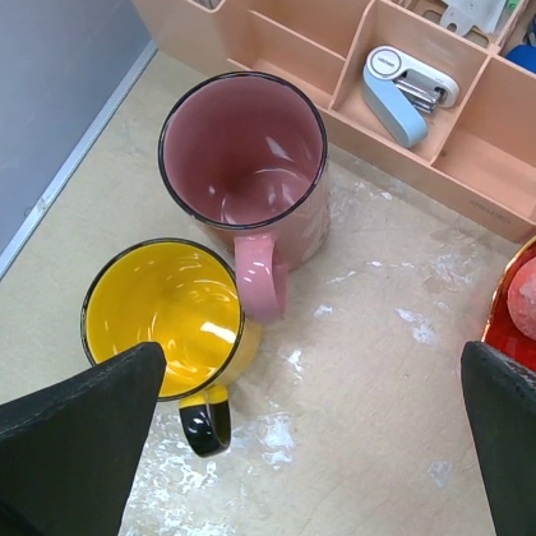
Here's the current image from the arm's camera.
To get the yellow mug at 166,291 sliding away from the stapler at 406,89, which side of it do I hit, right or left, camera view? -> Right.
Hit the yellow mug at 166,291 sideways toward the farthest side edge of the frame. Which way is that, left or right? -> Right.
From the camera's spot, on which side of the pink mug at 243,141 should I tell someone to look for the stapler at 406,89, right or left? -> Right.
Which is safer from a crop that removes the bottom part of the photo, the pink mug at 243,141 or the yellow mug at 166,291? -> The pink mug.
